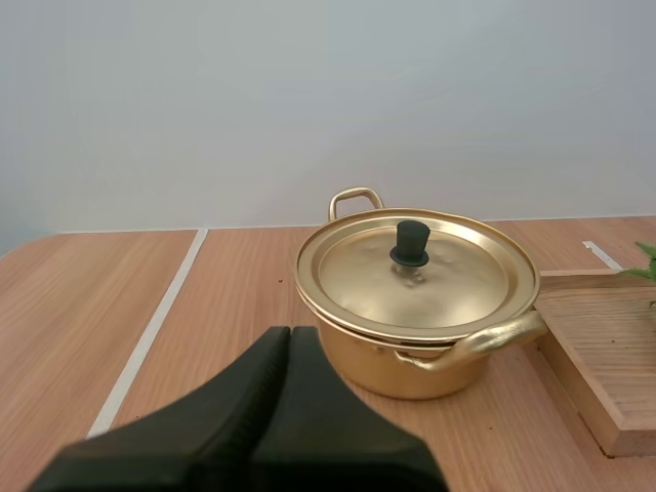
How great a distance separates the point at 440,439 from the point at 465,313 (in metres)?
0.080

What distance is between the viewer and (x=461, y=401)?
268mm

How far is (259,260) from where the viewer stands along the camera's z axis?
1.403 feet

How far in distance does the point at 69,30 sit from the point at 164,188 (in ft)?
0.568

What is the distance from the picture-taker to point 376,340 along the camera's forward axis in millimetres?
224

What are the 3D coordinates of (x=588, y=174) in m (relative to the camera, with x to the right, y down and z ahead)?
(0.302, -0.084, 0.471)

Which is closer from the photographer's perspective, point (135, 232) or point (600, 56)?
point (600, 56)

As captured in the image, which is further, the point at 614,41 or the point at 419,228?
the point at 614,41

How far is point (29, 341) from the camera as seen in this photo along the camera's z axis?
1.064ft

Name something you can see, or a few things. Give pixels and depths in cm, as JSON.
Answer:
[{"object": "table", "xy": [83, 309], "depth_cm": 36.1}, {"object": "pot", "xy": [406, 364], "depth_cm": 23.5}, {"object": "black knob", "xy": [412, 244], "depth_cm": 27.2}]

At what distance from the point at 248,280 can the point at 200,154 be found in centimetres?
15.9

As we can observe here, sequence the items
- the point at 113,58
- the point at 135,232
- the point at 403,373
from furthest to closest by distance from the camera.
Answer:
the point at 135,232 → the point at 113,58 → the point at 403,373

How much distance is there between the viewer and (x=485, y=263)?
28.8 cm

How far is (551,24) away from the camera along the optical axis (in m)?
0.388

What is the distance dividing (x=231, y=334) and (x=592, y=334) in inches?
11.33

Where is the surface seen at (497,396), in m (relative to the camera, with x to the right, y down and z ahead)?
(0.111, 0.104, 0.271)

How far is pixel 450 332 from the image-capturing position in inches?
8.54

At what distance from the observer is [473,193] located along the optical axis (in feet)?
1.574
